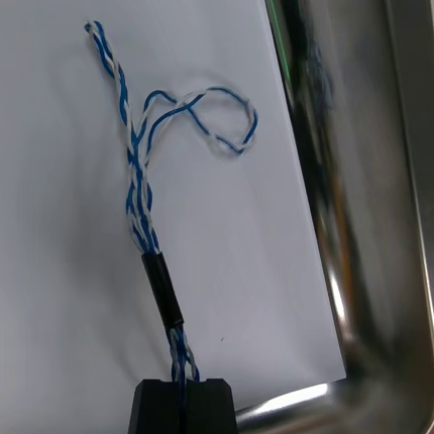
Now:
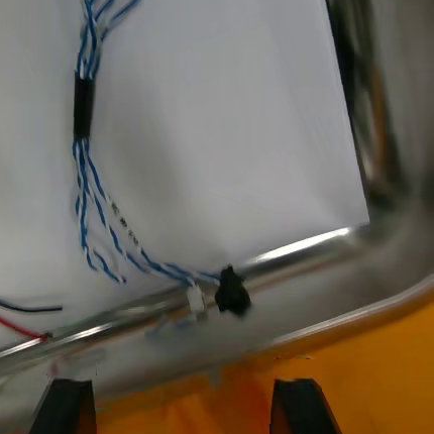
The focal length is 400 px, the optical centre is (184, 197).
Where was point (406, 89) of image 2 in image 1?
[376, 264]
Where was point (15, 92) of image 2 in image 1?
[5, 255]
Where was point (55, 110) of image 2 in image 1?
[43, 272]
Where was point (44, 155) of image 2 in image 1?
[27, 314]
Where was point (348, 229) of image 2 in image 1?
[327, 386]
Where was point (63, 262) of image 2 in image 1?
[34, 418]
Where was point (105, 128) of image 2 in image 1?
[91, 290]
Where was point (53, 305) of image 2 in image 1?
out of view
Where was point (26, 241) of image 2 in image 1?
out of view
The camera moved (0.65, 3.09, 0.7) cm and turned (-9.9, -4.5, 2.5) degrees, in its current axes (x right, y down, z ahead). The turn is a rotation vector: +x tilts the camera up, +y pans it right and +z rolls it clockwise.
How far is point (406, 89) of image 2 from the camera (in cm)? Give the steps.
In image 1: (376, 264)
Lens distortion: small
Without the rotation = (376, 264) rotated by (9.9, 4.5, -2.5) degrees = (415, 186)
Shift in y = 186 - 89 = 97 px
Pixels from centre = 186 - 197 = -11 px
Depth = (focal length × move down - pixels from centre × move ahead) / shift = (400 × 3.09 - (-11) × 0.7) / 97 = (1236 - (-7.7)) / 97 = 1243.7 / 97 = 12.8 cm
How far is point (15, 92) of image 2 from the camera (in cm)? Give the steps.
In image 1: (5, 255)
Lens distortion: small
Without the rotation = (5, 255) rotated by (9.9, 4.5, -2.5) degrees = (44, 192)
Shift in y = 192 - 92 = 100 px
Pixels from centre = 192 - 197 = -5 px
Depth = (focal length × move down - pixels from centre × move ahead) / shift = (400 × 3.09 - (-5) × 0.7) / 100 = (1236 - (-3.5)) / 100 = 1239.5 / 100 = 12.4 cm
